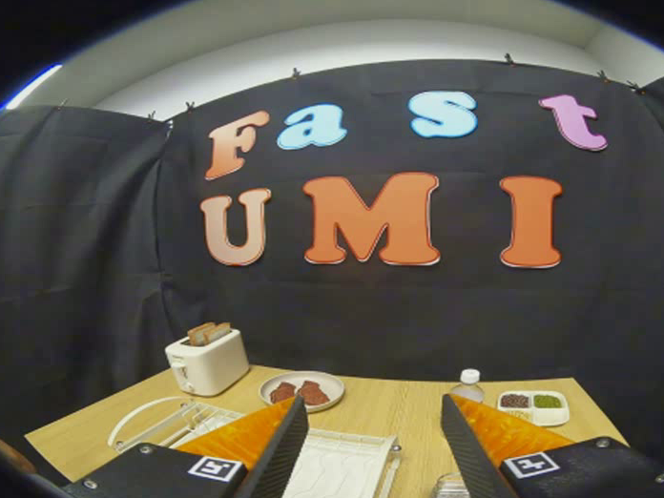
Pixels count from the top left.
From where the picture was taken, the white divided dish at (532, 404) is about forty-seven centimetres away.
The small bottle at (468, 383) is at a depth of forty centimetres.
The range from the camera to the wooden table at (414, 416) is fifty-three centimetres.
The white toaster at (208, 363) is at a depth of sixty-two centimetres.
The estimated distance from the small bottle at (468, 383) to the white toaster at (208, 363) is fifty-four centimetres.
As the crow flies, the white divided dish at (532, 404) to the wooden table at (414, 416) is twenty-six centimetres.
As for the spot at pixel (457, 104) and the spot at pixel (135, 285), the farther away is the spot at pixel (135, 285).
